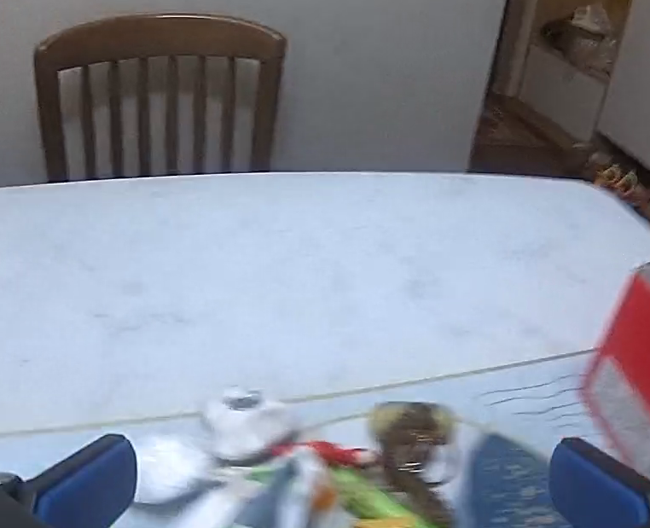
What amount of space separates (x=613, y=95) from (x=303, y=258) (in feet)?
8.128

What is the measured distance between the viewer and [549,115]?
9.761 feet

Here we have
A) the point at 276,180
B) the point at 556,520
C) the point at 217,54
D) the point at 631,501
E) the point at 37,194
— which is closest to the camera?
the point at 631,501

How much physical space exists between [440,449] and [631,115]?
8.272 ft

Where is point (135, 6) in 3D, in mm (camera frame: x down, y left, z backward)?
(-492, 363, -1107)

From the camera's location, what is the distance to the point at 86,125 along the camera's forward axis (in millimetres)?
1097

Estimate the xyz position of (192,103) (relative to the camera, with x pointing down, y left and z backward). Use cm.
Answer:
(-30.8, 25.5, -118.0)

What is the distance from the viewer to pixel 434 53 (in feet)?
4.498

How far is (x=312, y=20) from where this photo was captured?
1.242 metres

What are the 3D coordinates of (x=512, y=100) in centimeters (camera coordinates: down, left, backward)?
(-87.6, -98.3, -320.3)

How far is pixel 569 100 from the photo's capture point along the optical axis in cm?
282.2

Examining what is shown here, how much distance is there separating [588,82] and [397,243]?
2.538m

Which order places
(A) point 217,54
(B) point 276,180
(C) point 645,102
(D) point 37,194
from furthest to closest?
1. (C) point 645,102
2. (A) point 217,54
3. (B) point 276,180
4. (D) point 37,194

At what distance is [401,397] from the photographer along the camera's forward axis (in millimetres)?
411

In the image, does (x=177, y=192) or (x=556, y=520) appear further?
(x=177, y=192)

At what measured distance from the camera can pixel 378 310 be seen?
48.6 cm

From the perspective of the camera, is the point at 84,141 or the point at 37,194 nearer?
the point at 37,194

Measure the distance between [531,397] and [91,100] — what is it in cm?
95.0

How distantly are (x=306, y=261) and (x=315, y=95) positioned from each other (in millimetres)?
888

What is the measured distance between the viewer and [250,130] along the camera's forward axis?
121.9 centimetres

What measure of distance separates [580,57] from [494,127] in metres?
0.551

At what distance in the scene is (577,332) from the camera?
49.0 cm

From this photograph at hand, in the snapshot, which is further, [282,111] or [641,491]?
[282,111]
